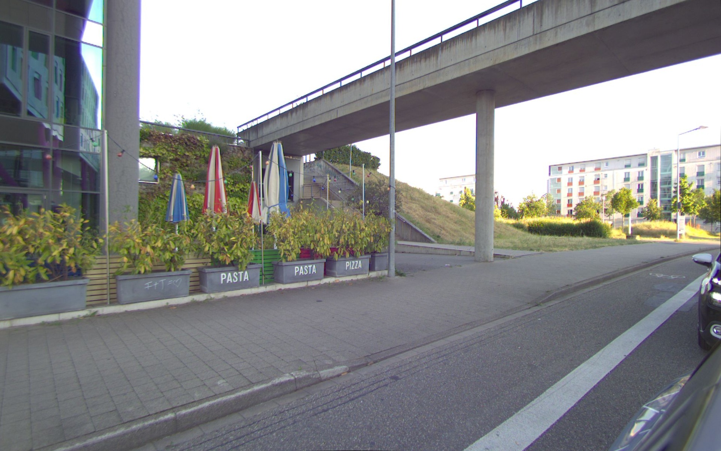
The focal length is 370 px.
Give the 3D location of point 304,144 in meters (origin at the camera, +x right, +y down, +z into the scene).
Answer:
(-2.89, -4.18, 21.19)

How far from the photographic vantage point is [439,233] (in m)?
21.2

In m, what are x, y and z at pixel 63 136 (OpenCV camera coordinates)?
(-9.32, -2.59, 11.88)

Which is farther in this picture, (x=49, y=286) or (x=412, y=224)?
(x=412, y=224)

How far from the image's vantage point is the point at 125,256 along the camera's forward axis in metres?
5.44

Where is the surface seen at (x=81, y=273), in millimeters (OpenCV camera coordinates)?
(-4125, 757, 5601)

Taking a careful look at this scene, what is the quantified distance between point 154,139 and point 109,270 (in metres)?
14.5

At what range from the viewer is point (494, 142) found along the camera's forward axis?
12.4 meters

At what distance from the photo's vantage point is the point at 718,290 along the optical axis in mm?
4101

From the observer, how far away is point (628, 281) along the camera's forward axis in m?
9.06

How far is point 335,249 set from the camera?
869 centimetres

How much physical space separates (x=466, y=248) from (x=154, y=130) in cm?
1569

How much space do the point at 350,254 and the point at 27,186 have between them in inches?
405

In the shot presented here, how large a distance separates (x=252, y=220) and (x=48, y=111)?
31.6ft

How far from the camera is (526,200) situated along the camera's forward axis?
72446mm

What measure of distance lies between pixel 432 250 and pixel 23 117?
48.5 feet

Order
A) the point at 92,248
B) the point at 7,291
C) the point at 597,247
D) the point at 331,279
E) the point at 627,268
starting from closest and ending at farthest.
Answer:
the point at 7,291
the point at 92,248
the point at 331,279
the point at 627,268
the point at 597,247

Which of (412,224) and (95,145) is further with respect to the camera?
(412,224)

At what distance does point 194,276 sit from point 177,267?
458mm

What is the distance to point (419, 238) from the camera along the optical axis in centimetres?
2063

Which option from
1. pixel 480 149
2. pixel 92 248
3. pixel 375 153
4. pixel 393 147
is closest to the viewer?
pixel 92 248

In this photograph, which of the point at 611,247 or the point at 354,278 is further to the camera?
the point at 611,247

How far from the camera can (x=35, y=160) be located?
37.4ft
